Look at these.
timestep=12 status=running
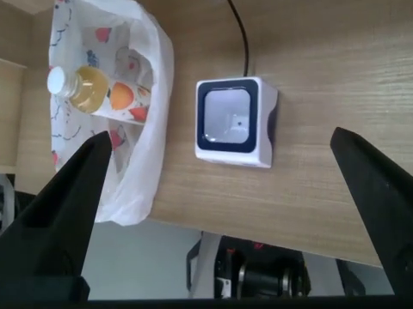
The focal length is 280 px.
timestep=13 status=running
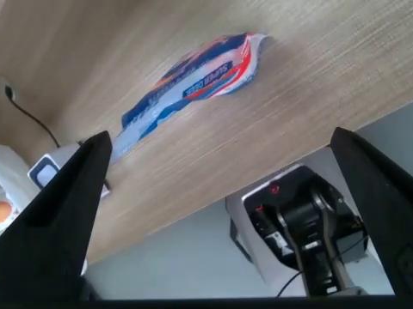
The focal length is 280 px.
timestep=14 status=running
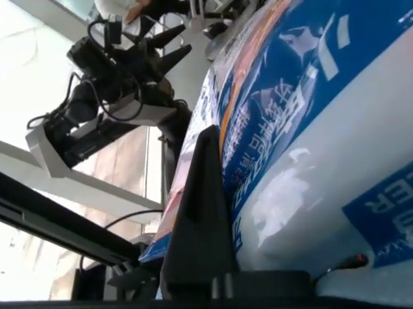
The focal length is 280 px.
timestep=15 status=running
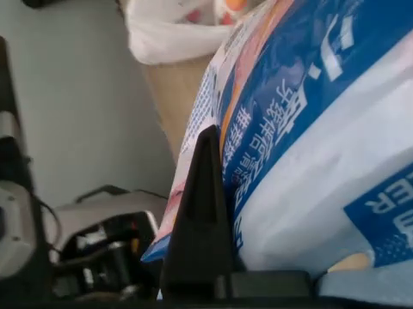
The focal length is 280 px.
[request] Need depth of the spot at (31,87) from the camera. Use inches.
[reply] 58
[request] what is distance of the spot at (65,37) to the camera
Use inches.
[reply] 65
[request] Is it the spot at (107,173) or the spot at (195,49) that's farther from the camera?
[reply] spot at (107,173)
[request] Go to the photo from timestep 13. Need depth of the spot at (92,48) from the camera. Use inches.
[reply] 16
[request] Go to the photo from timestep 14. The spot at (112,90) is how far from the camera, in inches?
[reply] 20
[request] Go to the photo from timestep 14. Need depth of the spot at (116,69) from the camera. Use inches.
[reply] 20
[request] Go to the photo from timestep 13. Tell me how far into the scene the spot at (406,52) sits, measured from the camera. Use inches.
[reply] 10
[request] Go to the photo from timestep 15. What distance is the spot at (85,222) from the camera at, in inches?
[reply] 40
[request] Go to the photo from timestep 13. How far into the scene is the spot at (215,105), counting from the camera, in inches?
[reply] 14
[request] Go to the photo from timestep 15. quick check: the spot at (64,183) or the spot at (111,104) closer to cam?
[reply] spot at (64,183)
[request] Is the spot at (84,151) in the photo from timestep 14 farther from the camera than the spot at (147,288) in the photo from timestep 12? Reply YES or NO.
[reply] NO
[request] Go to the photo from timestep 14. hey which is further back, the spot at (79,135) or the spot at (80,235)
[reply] spot at (79,135)
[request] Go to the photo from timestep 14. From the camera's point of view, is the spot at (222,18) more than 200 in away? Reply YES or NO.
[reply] NO
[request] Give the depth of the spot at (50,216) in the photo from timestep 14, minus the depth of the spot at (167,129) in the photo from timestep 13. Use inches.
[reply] -4
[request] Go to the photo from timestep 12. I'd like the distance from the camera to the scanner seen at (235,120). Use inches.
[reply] 13
